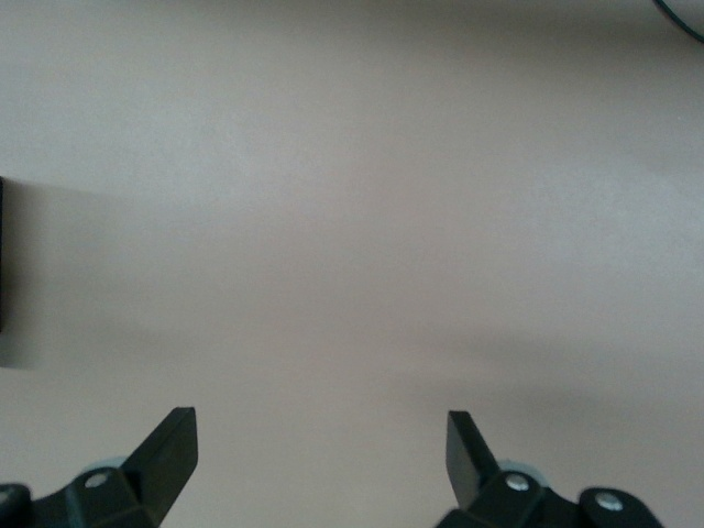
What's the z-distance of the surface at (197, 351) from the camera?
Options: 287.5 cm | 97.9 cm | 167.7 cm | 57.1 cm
57.1 cm
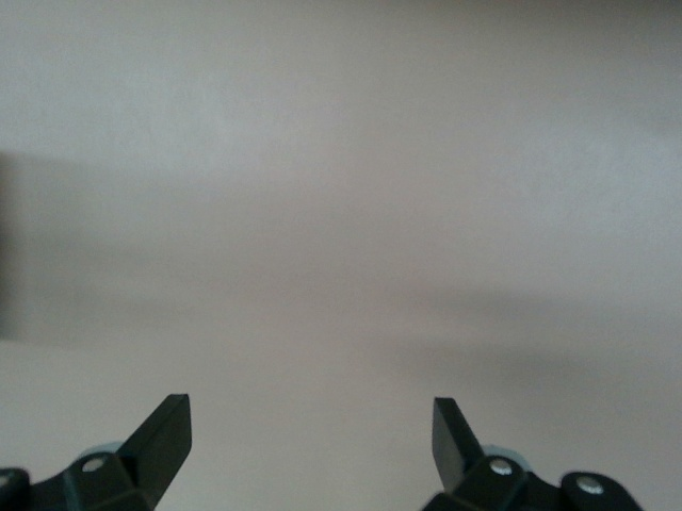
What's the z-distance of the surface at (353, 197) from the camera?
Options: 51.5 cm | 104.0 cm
51.5 cm
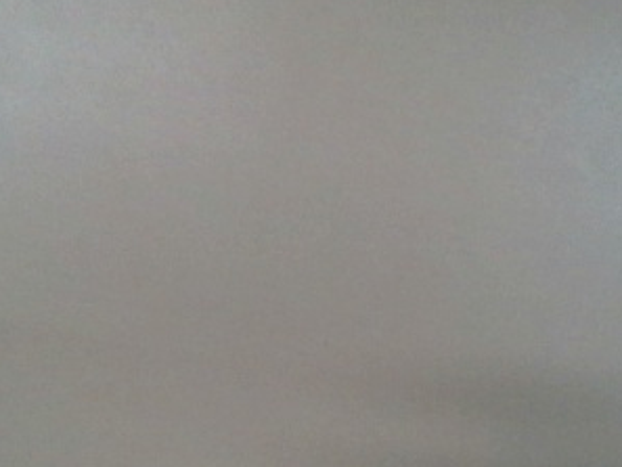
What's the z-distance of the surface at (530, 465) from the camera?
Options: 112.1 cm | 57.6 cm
57.6 cm
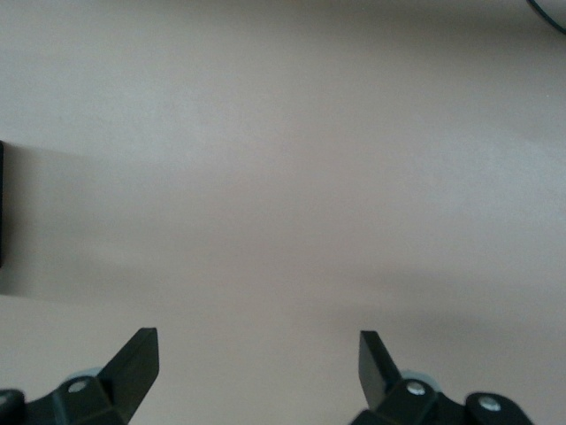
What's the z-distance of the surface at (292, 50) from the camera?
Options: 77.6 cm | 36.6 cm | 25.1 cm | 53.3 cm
53.3 cm
